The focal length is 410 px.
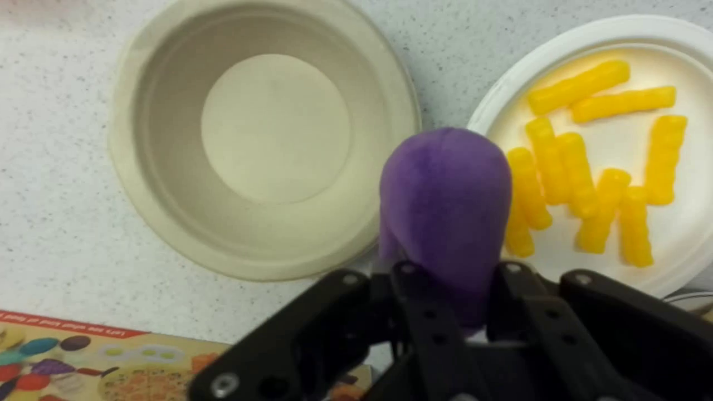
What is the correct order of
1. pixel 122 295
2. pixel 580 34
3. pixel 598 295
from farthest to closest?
pixel 122 295 > pixel 580 34 > pixel 598 295

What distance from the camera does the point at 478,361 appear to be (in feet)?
0.30

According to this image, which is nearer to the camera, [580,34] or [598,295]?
[598,295]

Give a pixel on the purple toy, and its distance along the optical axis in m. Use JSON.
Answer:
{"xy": [445, 195], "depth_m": 0.120}

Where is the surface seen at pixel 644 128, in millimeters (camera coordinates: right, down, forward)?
(163, -42, 234)

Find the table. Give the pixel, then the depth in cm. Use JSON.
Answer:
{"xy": [55, 234], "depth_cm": 26.0}

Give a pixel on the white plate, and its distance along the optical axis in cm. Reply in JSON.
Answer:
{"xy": [618, 138], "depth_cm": 23.6}

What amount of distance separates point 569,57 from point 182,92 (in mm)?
205

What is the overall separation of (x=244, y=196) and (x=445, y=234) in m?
0.16

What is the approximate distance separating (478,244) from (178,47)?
0.560ft

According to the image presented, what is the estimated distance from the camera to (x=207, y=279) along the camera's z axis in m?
0.27

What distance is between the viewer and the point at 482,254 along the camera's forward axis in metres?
0.13

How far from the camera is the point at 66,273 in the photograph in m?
0.27

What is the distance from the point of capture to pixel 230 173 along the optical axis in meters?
0.25

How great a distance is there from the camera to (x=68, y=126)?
0.784 ft

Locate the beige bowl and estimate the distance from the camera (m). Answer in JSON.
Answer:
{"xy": [276, 128], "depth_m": 0.238}

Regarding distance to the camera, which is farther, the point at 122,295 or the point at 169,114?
the point at 122,295

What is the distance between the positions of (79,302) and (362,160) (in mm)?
215

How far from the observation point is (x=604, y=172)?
241 millimetres

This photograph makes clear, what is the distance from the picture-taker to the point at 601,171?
0.24m

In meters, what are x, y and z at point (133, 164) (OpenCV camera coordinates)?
(-0.115, -0.019, 0.209)
